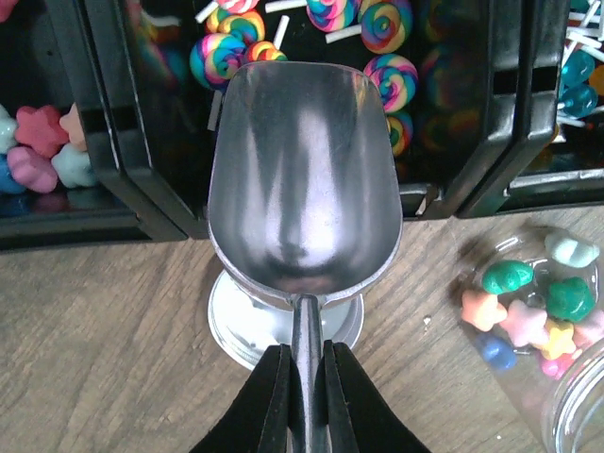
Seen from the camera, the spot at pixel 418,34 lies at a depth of 16.2 centimetres.
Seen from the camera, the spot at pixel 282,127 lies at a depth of 12.1 centimetres.
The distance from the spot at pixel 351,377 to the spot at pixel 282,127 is 8.1 centimetres.
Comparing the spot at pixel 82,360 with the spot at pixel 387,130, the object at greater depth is the spot at pixel 82,360.
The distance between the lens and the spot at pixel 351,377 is 7.1 centimetres.
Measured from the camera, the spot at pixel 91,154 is 11.3 centimetres away.
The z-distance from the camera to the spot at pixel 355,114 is 12.4 centimetres.
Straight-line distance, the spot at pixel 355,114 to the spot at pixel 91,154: 8.5 centimetres.
